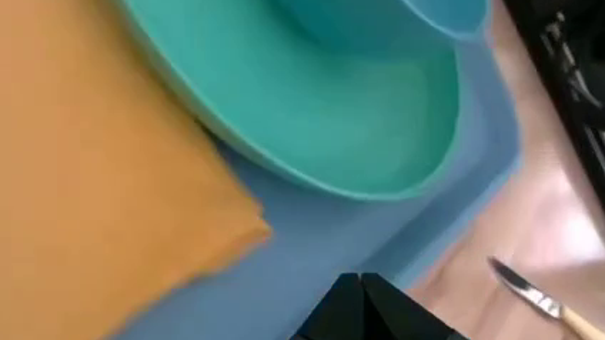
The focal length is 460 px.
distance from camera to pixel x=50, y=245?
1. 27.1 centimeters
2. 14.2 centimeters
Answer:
2
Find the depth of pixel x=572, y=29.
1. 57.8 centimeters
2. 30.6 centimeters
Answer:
1
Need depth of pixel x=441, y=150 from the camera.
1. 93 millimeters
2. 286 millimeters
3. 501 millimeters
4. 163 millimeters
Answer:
2
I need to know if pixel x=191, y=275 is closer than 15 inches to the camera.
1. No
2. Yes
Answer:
2
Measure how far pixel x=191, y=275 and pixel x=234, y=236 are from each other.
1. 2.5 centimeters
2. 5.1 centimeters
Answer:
1
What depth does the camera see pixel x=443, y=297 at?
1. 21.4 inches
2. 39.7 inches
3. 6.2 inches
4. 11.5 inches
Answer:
4
